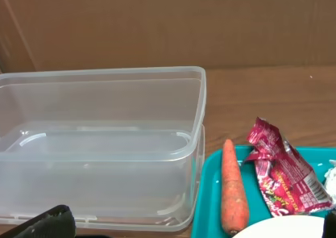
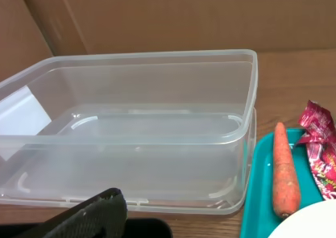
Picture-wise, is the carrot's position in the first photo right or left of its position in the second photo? left
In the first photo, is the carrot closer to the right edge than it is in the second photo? no
